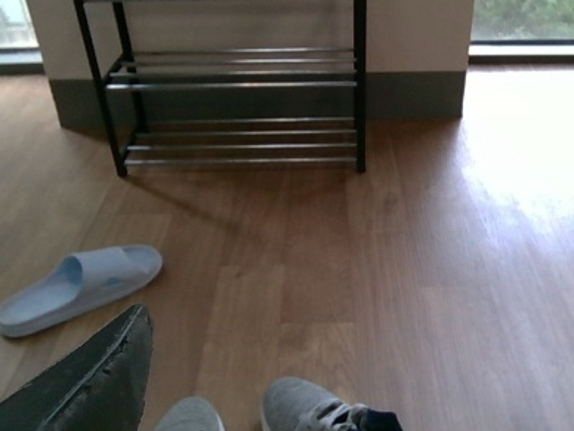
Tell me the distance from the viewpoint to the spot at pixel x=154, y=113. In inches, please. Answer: Close to 51.2 inches.
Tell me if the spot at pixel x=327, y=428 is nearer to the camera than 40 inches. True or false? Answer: True.
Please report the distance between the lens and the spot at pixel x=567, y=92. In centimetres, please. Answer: I'd say 136.6 centimetres.
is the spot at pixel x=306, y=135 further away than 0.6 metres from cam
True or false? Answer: True.
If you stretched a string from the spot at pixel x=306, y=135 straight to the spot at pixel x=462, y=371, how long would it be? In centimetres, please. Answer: Somewhere around 65.3 centimetres.
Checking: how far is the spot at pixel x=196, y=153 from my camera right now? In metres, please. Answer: The camera is 1.189 metres from the spot at pixel x=196, y=153.
